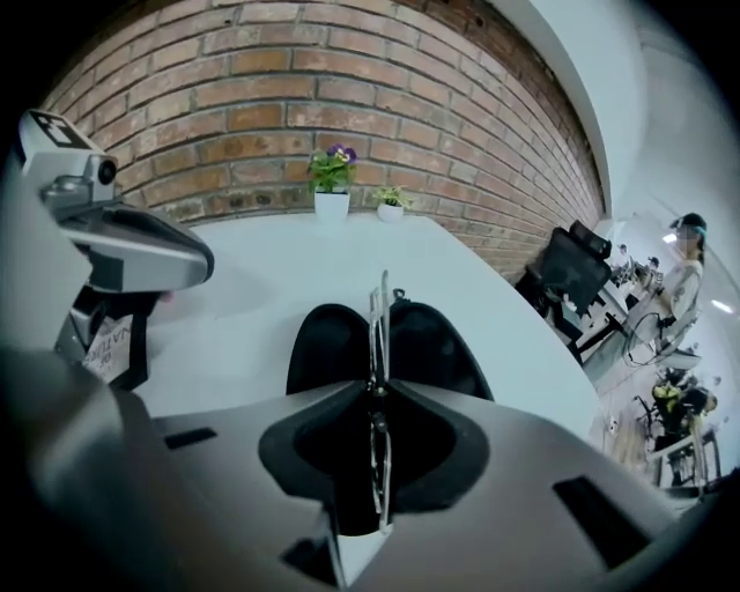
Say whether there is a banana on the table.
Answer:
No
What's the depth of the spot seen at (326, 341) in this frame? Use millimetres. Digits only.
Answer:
144
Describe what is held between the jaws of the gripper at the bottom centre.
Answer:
A thin, silvery object
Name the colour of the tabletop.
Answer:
White
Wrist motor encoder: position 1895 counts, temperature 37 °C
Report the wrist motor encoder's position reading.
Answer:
1895 counts
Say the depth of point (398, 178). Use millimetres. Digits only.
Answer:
402
